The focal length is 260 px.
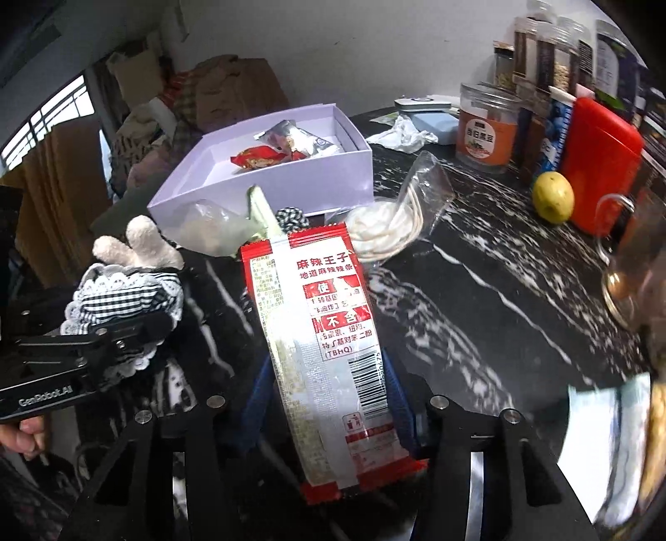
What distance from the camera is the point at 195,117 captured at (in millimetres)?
584

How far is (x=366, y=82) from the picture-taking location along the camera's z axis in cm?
52.7

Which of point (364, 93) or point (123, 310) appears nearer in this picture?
point (123, 310)

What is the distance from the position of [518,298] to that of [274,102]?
3.093 feet

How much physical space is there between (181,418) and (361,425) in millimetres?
73

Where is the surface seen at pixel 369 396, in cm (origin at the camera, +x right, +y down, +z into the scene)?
(1.7, 4.9, 10.3)

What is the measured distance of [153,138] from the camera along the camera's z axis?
1264mm

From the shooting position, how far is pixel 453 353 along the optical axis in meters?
0.139

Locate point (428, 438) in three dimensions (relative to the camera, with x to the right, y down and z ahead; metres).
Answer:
(0.031, 0.047, 0.064)

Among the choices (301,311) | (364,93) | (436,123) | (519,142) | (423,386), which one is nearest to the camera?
(423,386)

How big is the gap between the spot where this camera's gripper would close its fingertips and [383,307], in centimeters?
5.6

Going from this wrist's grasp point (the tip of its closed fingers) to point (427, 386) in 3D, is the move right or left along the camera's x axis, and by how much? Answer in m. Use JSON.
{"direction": "right", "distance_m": 0.037}

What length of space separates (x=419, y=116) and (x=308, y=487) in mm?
475

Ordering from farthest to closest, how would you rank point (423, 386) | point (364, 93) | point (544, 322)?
point (364, 93), point (544, 322), point (423, 386)

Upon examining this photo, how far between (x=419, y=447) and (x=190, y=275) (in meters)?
0.223

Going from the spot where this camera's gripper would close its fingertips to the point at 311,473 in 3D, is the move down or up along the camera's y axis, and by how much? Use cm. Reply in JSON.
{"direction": "down", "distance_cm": 4.7}

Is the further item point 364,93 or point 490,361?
point 364,93

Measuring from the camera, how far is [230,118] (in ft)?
2.157

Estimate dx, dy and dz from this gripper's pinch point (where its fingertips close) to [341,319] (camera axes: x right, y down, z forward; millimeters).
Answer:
(5, -21, -15)

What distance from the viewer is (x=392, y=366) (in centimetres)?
10.2

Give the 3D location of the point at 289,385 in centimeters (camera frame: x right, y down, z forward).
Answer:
(-1.7, 4.4, 10.3)

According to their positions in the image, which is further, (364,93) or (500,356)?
(364,93)

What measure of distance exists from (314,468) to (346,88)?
82.5 cm

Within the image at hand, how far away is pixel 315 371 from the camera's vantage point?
0.106 meters

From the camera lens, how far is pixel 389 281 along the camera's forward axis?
0.179 m

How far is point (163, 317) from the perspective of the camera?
0.130m
